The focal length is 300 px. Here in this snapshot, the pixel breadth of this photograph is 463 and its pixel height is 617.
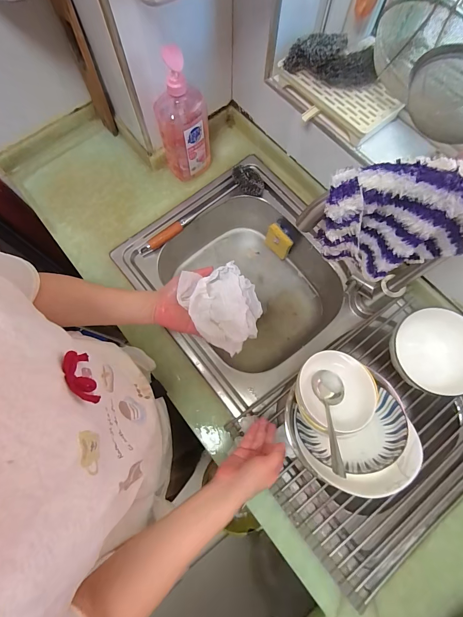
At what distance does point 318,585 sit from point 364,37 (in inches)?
38.01

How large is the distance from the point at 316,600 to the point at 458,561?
24.5 cm

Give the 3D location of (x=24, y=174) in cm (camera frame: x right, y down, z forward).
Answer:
(-52.9, -34.1, 74.8)

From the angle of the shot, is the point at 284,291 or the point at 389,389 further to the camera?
the point at 284,291

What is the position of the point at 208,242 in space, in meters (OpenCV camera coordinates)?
(-0.069, -0.188, 0.857)

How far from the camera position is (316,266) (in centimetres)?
81.8

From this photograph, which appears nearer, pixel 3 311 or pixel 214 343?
pixel 3 311

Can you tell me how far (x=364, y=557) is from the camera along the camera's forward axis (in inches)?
20.91

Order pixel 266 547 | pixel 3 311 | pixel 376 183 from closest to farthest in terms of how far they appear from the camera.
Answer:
pixel 3 311
pixel 376 183
pixel 266 547

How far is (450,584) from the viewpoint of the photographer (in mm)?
518

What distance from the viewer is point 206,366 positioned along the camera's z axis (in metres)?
0.623

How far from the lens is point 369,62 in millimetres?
507

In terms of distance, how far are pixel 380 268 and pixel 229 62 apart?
2.014 feet

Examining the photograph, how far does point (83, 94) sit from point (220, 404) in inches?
31.13

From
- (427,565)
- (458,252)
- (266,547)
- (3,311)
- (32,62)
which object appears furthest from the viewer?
(266,547)

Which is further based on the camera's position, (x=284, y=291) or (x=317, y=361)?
(x=284, y=291)

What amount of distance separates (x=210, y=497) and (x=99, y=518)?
0.185m

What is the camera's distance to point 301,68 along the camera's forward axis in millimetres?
545

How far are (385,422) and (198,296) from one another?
0.372 m

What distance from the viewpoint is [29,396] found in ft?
0.794

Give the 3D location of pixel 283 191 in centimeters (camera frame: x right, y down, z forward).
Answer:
(12.2, -28.5, 73.6)

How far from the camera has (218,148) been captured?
761mm

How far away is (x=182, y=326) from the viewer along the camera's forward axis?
0.476 metres
